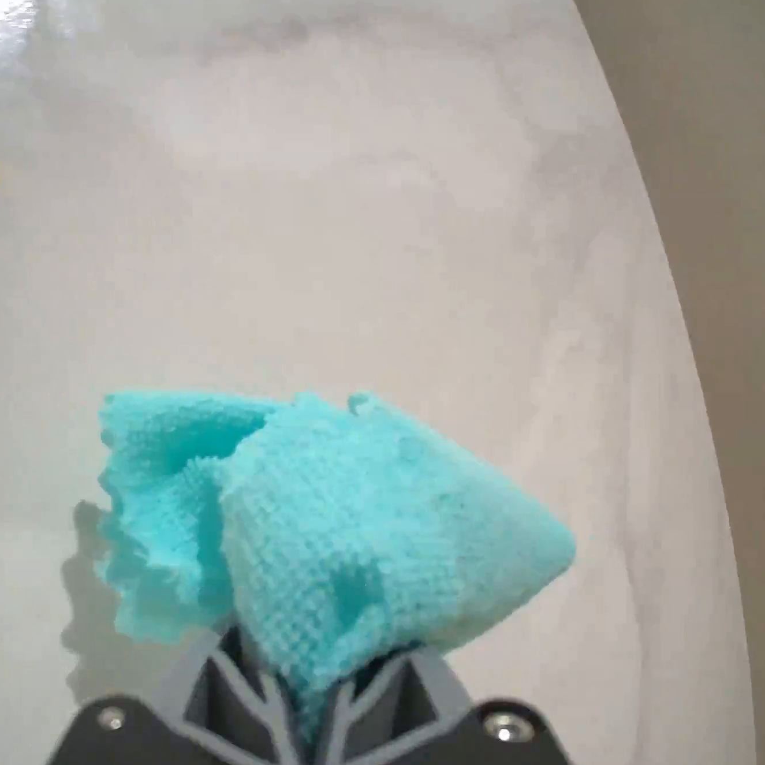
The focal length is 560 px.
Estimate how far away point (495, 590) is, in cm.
9.8
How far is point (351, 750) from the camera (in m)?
0.07
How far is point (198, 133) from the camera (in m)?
0.19
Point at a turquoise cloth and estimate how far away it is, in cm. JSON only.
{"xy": [309, 525], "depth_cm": 8.8}
